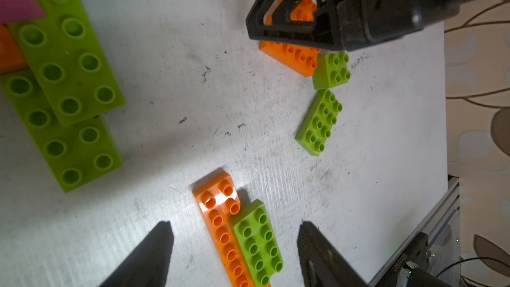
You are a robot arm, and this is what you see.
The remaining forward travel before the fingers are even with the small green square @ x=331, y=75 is 12.9 cm.
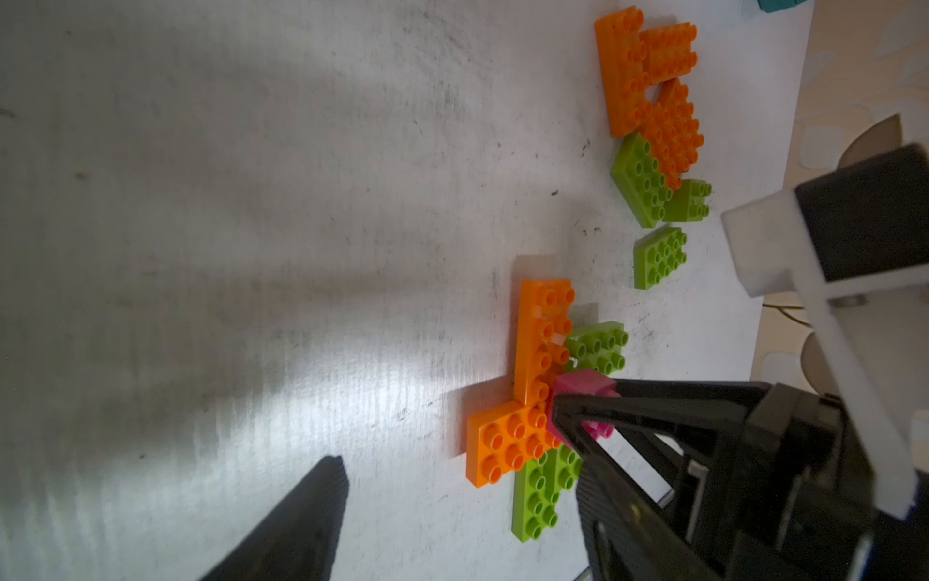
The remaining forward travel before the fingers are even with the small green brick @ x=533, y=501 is 6.1 cm.
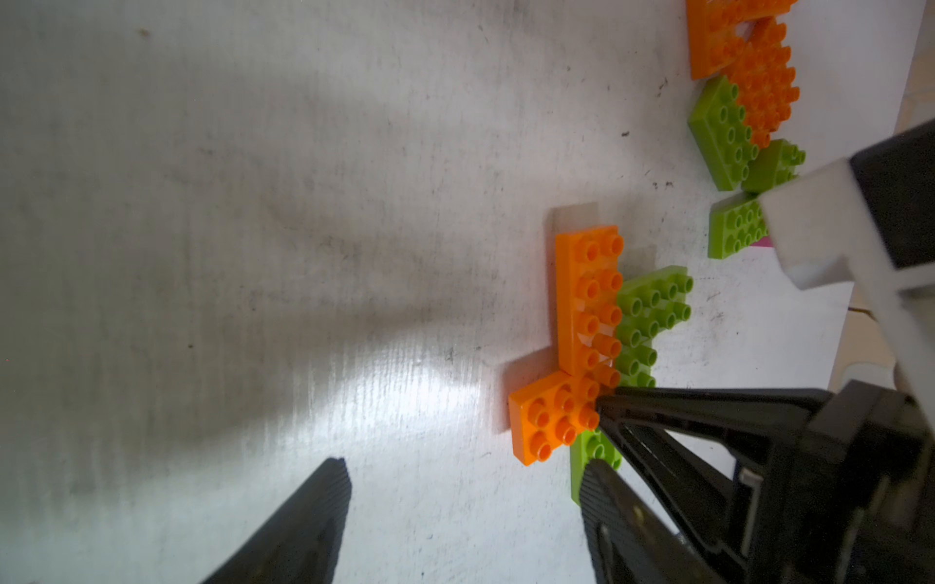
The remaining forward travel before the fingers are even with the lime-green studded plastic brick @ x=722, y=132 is 15.4 cm.
